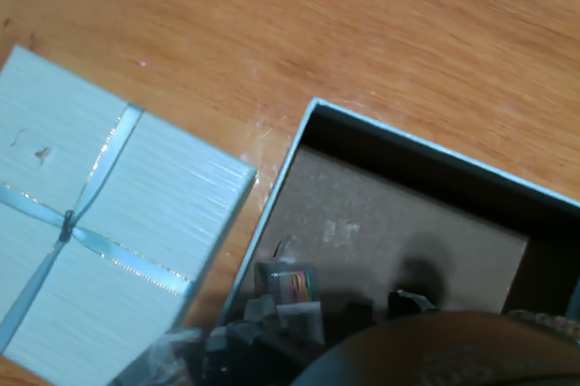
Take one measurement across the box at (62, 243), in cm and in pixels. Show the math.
True span ≈ 14.7 cm
Endpoints: (0, 353), (140, 108)
Span in pixels = √((140 − 0)² + (353 − 108)²) = 282 px
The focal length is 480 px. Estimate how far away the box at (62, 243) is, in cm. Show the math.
Depth = focal length × true span / span in pixels = 480 × 14.7 / 282 = 25.0 cm
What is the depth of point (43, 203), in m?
0.260
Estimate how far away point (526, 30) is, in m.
0.291
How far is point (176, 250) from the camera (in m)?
0.255
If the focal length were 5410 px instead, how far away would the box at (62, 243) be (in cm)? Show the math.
Depth = focal length × true span / span in pixels = 5410 × 14.7 / 282 = 282.0 cm
